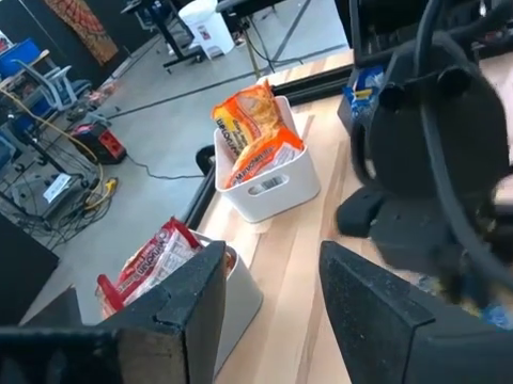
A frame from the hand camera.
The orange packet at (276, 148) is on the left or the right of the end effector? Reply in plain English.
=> Relative to the end effector, the orange packet at (276, 148) falls on the right.
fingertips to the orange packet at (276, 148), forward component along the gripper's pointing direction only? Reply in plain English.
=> Only counting the approach direction, the orange packet at (276, 148) is forward of the fingertip plane by 38.4 cm.
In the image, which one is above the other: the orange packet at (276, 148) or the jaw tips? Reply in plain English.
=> The orange packet at (276, 148) appears above the jaw tips in the image.
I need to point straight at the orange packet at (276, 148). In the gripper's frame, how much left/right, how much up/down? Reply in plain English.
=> Aligning the claw with the orange packet at (276, 148) in the tool frame takes 3.6 cm to the right and 4.9 cm down.
